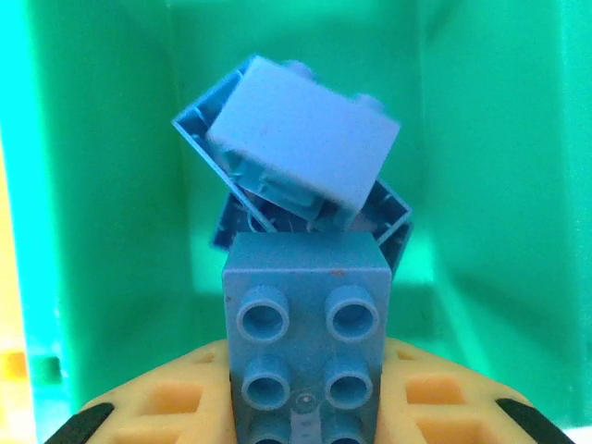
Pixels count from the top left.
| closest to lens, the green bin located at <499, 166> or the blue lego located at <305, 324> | The blue lego |
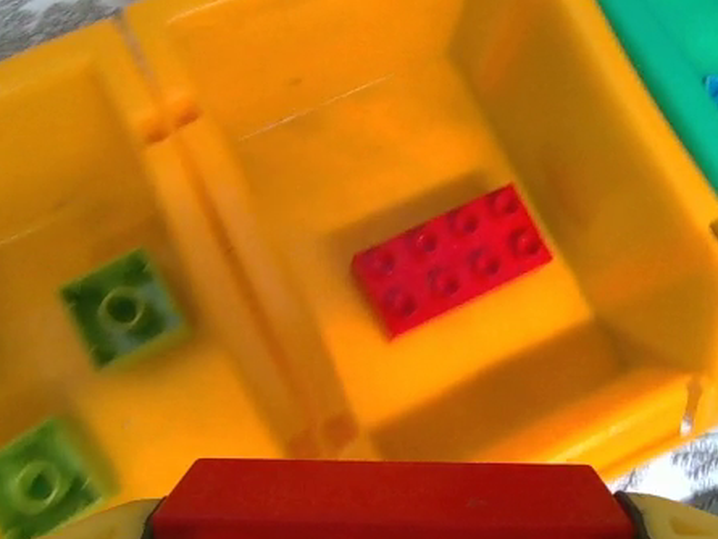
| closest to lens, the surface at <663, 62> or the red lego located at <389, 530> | The red lego located at <389, 530> |
